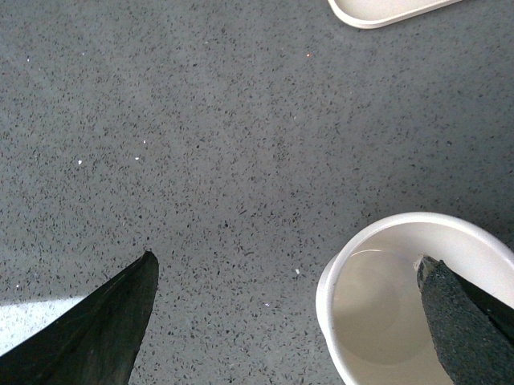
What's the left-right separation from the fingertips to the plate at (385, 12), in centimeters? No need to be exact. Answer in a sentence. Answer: The off-center distance of the plate at (385, 12) from the gripper centerline is 11 cm to the right.
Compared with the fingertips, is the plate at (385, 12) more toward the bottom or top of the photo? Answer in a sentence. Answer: The plate at (385, 12) is nearer the top of the photo than the fingertips.
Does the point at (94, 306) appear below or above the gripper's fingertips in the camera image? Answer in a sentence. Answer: In the camera image, the point at (94, 306) is below the gripper's fingertips.
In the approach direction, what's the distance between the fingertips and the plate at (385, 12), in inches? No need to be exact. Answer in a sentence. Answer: For the fingertips to be even with the plate at (385, 12), the arm must advance 10 in.
